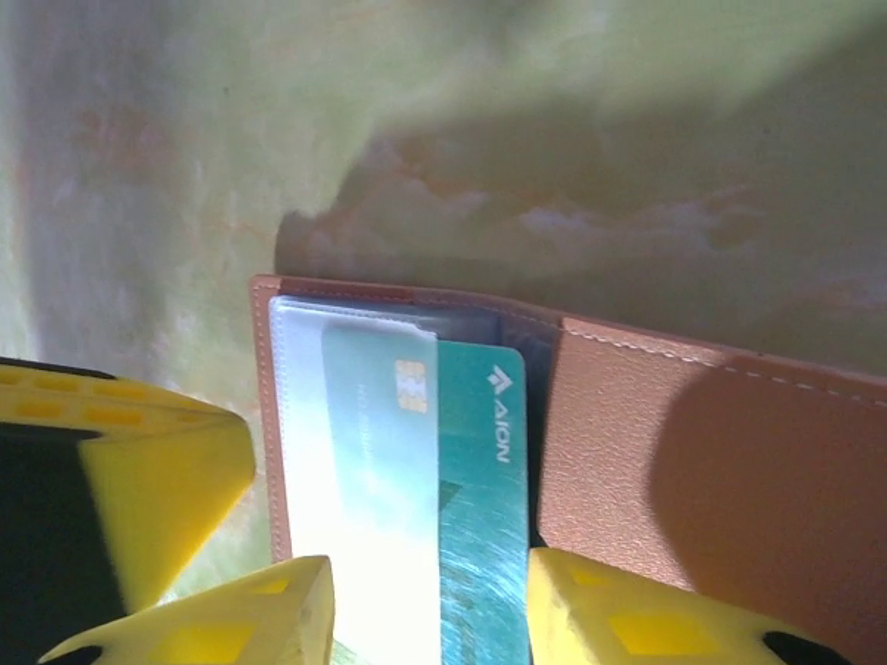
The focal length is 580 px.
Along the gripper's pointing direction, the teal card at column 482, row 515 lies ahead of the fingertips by 0.9 in.
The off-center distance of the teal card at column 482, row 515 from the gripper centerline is 0.4 in to the right.
